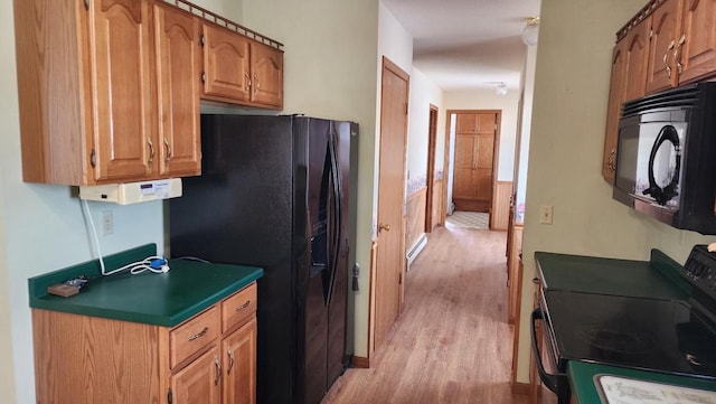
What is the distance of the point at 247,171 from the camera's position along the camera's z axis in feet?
7.73

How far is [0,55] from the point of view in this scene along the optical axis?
1.67 meters

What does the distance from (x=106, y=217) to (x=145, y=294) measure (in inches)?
18.0

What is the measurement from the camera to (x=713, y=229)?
1.34 metres

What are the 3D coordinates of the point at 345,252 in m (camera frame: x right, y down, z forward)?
(-0.08, 0.30, 2.90)

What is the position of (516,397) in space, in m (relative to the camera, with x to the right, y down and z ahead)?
(0.93, 1.15, 2.85)

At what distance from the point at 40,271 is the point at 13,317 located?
0.59ft

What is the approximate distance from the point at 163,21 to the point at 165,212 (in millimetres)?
968

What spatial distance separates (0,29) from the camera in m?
1.67

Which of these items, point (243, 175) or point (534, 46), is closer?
point (243, 175)

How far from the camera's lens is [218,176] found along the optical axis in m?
2.39

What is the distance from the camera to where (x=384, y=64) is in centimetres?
314

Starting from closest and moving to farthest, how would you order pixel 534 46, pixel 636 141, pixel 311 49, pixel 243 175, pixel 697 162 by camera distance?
pixel 697 162
pixel 636 141
pixel 243 175
pixel 311 49
pixel 534 46

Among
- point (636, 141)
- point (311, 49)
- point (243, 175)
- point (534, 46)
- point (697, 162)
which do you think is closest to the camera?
point (697, 162)

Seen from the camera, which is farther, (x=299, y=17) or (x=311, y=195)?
(x=299, y=17)

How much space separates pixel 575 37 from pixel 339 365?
7.49 feet

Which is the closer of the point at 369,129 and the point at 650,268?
the point at 650,268

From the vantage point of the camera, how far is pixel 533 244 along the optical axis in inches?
109

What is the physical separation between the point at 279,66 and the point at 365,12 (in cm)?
61

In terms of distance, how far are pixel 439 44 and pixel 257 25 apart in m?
1.88

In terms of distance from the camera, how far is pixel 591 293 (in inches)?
78.9

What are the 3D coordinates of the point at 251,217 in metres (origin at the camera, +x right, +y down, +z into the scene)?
(-0.52, 0.08, 2.37)

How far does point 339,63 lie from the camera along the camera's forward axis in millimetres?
2963
